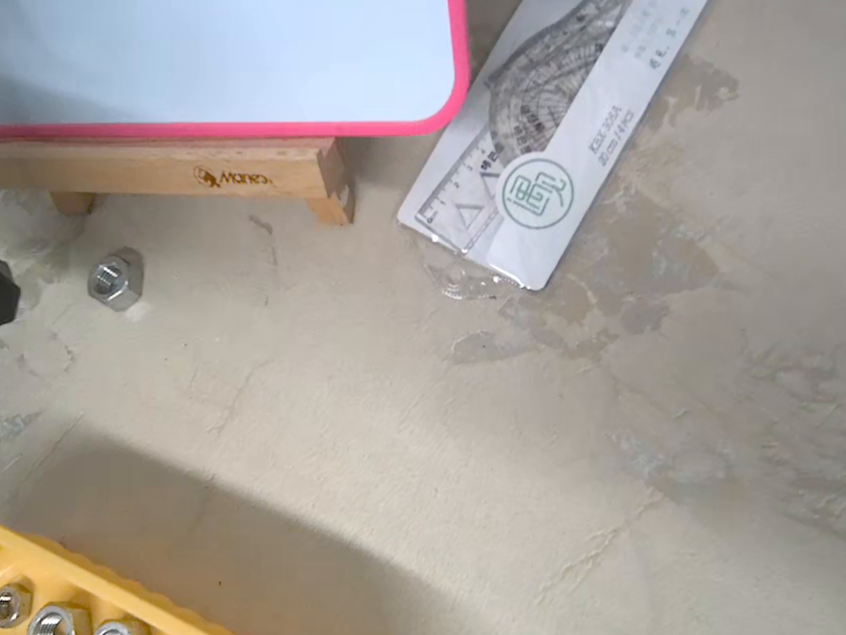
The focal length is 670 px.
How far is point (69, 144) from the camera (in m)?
0.32
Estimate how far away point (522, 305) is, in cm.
30.3
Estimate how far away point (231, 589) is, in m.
0.30
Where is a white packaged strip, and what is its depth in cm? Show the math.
Location: (529, 148)
Edges: (512, 19), (650, 98)
Apparent size = √((650 - 512)² + (98 - 19)²) = 159 px
Real size ≈ 7.9 cm
Distance = focal length × real size / apparent size = 670 × 7.9 / 159 = 33.3 cm
